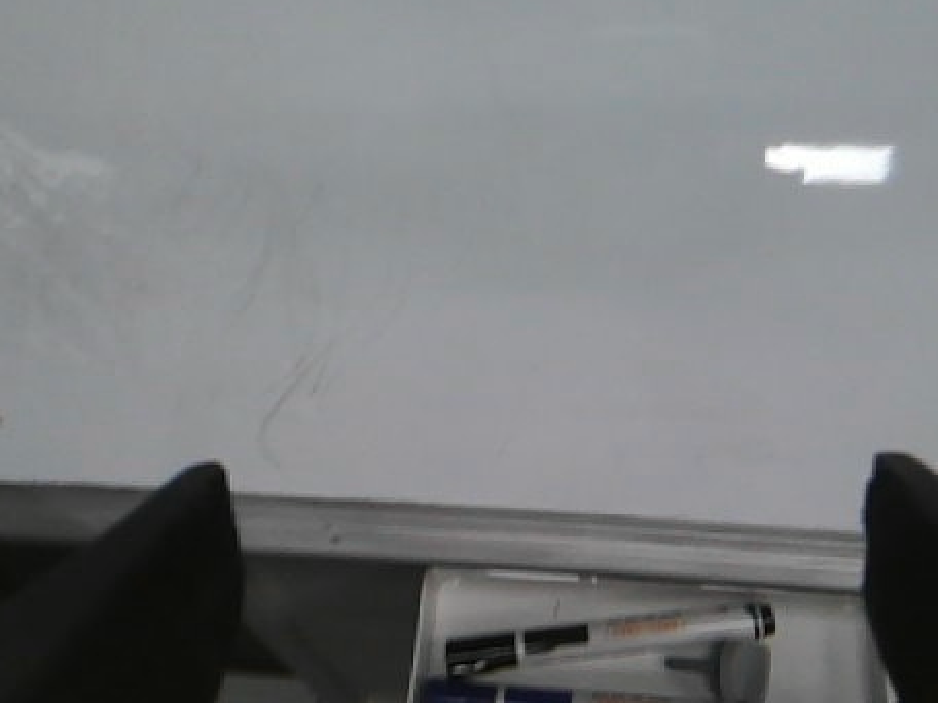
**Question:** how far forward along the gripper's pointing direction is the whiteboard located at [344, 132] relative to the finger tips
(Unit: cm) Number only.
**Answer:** 18.8

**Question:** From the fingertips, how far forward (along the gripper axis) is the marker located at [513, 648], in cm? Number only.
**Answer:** 25.0

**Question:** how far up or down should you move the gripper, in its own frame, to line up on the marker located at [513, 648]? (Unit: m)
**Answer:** down 0.240

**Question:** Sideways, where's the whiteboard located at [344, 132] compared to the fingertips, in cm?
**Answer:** left 5.8

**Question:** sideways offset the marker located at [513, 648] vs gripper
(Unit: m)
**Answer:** left 0.013

